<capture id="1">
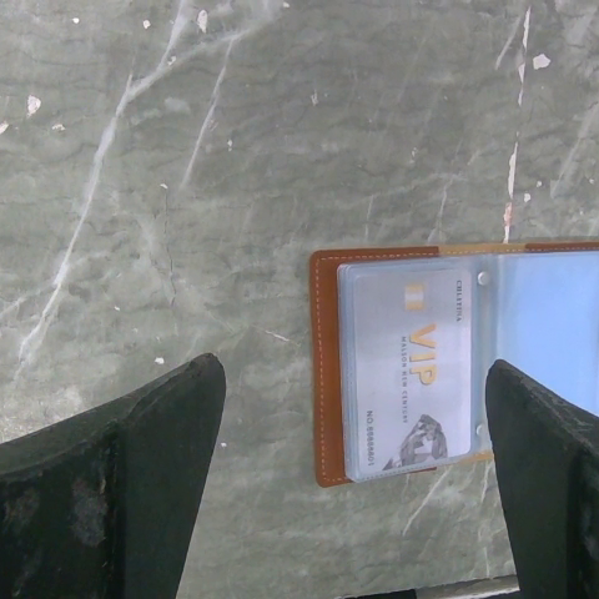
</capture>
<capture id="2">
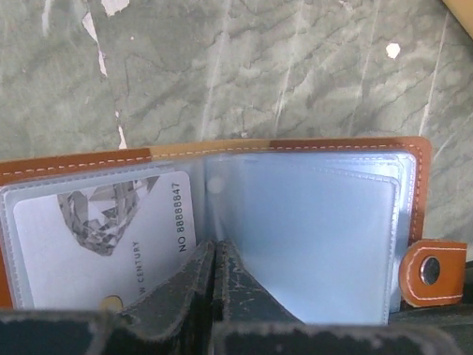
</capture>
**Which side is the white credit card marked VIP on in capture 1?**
right

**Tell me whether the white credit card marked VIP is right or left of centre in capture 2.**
left

